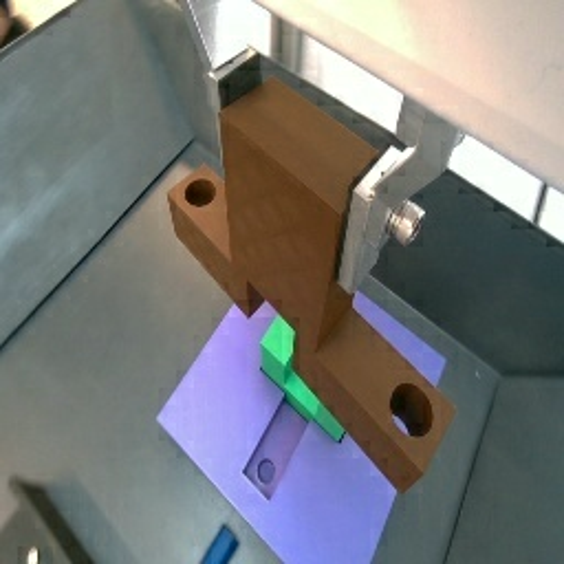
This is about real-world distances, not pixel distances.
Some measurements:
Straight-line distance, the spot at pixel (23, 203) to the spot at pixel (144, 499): 12.9 in.
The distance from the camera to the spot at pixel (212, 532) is 14.5 in.
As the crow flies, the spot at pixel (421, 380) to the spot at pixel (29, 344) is 19.0 in.
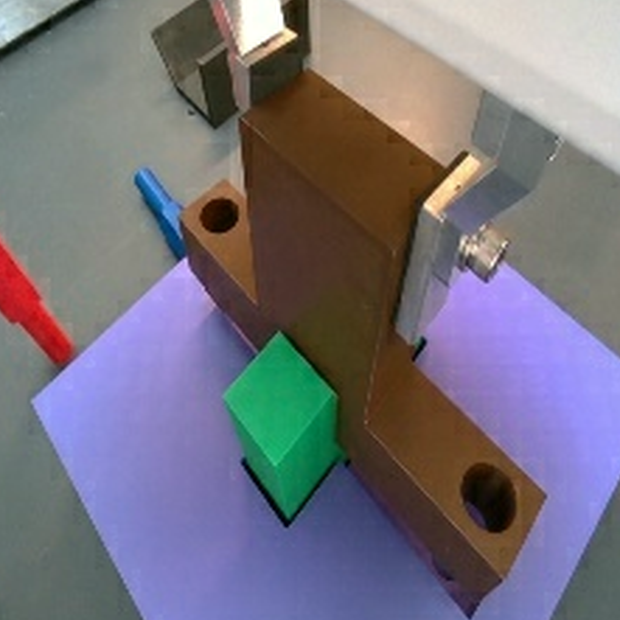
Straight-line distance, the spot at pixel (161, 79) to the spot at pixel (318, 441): 14.1 in.
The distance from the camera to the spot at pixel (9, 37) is 18.0 in.
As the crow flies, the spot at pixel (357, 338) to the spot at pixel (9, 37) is 19.7 in.
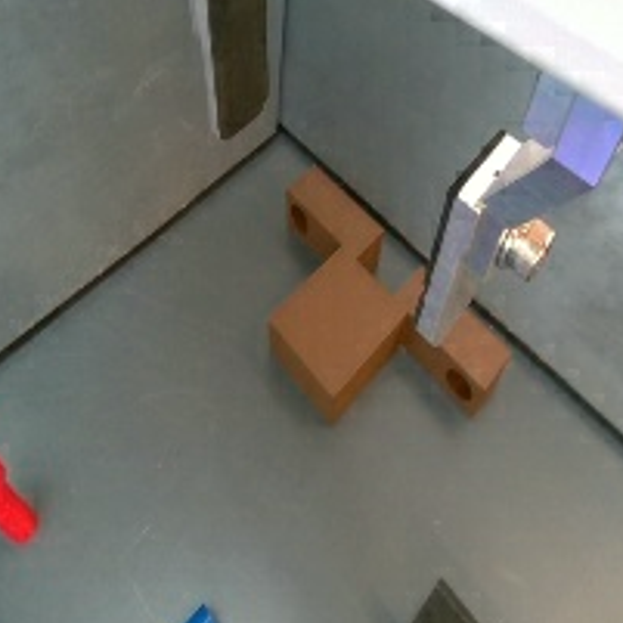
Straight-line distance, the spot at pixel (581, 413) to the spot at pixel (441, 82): 7.9 in.
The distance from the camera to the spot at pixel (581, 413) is 12.8 in.
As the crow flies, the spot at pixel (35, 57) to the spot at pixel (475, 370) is 13.0 in.
